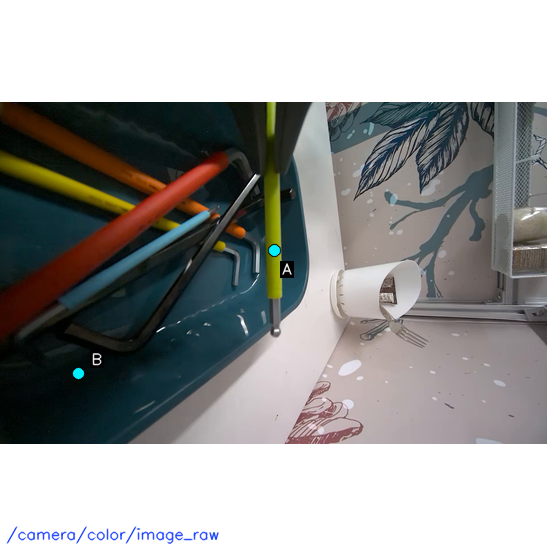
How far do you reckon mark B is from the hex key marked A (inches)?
Just about 4.7 inches.
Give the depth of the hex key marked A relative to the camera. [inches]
Maybe 3.5 inches.
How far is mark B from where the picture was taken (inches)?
Mark B sits about 4.0 inches away.
